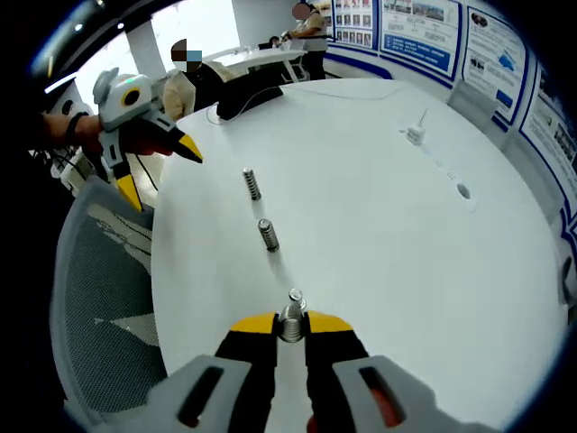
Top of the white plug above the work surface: 4.3 centimeters
